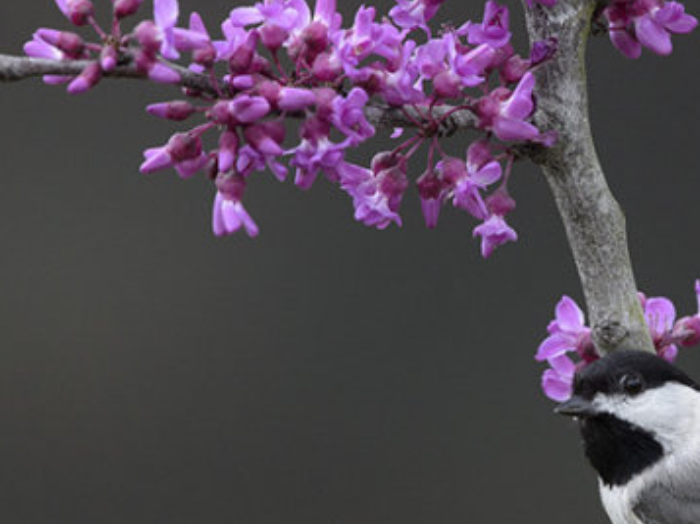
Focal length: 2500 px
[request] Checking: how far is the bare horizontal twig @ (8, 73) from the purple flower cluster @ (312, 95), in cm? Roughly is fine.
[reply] Around 5 cm.
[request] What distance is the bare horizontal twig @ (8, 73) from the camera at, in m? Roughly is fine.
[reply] Around 0.42 m.
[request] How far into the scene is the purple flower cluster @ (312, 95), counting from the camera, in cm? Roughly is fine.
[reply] Around 44 cm.
